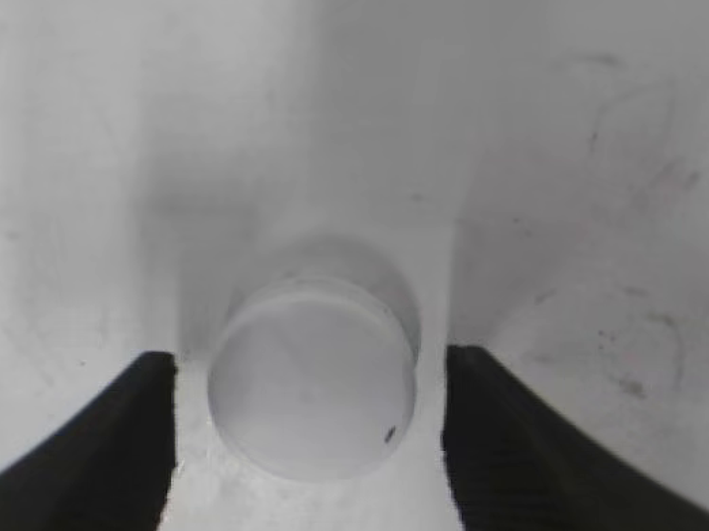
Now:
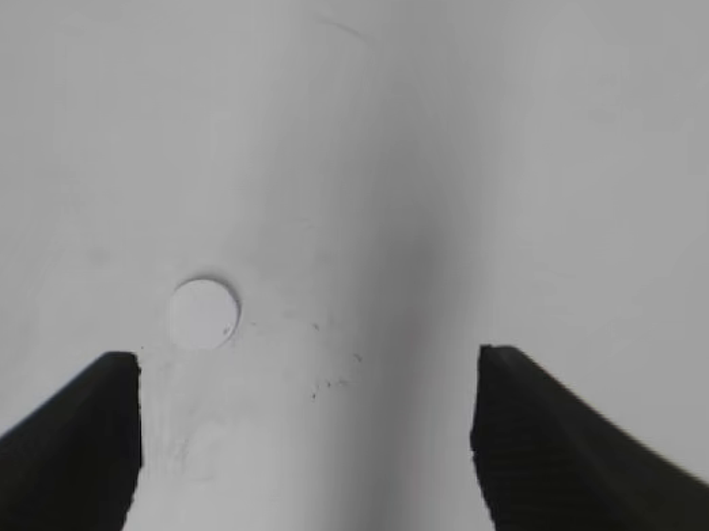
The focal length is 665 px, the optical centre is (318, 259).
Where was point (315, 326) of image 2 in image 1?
[639, 390]
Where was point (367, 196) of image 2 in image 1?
out of view
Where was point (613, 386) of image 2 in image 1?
out of view
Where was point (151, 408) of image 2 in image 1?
out of view
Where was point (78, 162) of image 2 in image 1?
out of view
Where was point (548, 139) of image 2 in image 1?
out of view
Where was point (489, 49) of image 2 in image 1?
out of view
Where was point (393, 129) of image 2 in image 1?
out of view
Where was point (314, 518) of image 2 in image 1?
out of view
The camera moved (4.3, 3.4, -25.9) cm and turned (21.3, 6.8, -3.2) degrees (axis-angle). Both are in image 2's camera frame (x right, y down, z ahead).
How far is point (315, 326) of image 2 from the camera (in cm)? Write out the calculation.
Same point in image 1: (639, 390)
Lens distortion: small
With the camera's turn undone = (639, 390) rotated by (-21.3, -6.8, 3.2) degrees = (573, 685)
Parallax in y = 685 - 326 = 359 px
Pixels from centre = 685 - 259 = 426 px
Depth = (focal length · move down - pixels from centre · move ahead) / parallax = (665 · 3.4 - 426 · (-25.9)) / 359 = (2261 - (-11033.4)) / 359 = 13294.4 / 359 = 37.0 cm
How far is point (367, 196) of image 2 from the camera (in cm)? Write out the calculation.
Same point in image 1: out of view, so can't triangulate
Estimated depth ≈ 37.7 cm
